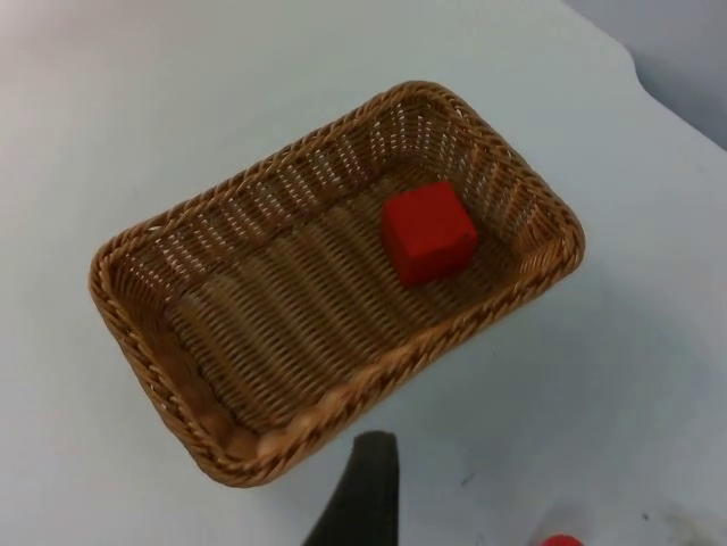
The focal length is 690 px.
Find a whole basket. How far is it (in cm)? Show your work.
Pixel: (261, 317)
Opposite edges: (146, 392), (505, 141)
Span in pixels = √((505 − 146)² + (392 − 141)²) = 438 px
Real span ≈ 30.4 cm
Depth = focal length × real span / span in pixels = 690 × 30.4 / 438 = 47.9 cm
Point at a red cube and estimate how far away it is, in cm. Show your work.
Pixel: (427, 230)
Opposite edges: (411, 191), (444, 275)
Span in pixels = √((444 − 411)² + (275 − 191)²) = 90 px
Real span ≈ 6.7 cm
Depth = focal length × real span / span in pixels = 690 × 6.7 / 90 = 51.4 cm
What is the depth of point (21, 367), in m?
0.50
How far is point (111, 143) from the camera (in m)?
0.59
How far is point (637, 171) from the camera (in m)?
0.58
